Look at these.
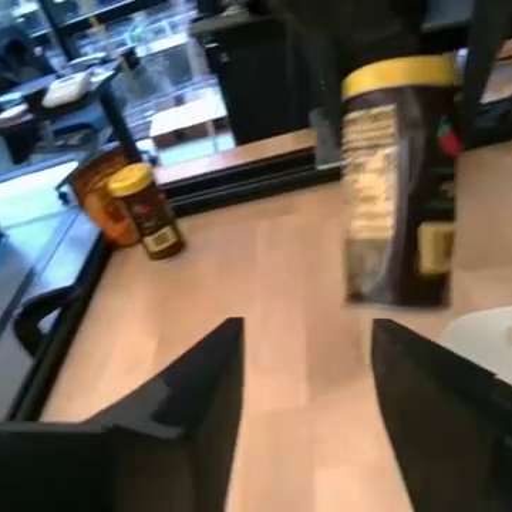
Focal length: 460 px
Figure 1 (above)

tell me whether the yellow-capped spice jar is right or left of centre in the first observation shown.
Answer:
left
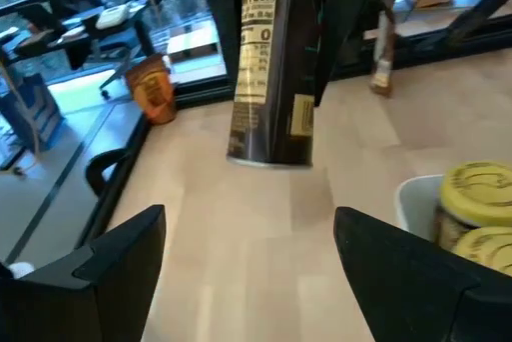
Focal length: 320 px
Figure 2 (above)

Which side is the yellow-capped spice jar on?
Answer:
right
